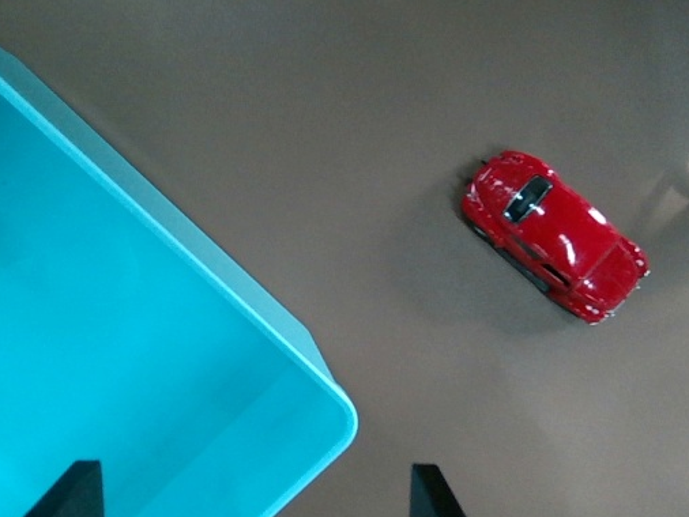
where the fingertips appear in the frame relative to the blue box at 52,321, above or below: below
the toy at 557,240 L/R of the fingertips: right
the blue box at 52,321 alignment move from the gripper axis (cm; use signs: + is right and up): (-12.4, 2.3)
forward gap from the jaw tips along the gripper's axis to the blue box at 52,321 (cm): 13.3
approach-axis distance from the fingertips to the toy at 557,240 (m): 0.103
